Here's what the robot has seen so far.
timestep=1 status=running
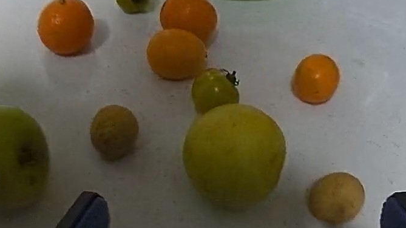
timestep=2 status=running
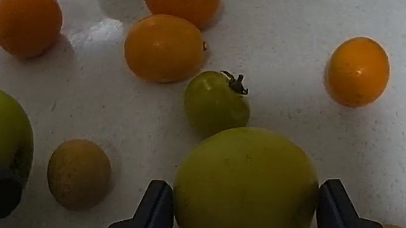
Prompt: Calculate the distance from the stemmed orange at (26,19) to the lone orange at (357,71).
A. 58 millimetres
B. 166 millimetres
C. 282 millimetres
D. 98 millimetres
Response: B. 166 millimetres

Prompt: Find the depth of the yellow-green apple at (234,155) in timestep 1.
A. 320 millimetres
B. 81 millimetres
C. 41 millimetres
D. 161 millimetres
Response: D. 161 millimetres

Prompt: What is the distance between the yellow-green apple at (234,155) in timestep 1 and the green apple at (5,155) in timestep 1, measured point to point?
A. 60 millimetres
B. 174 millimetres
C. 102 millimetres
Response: C. 102 millimetres

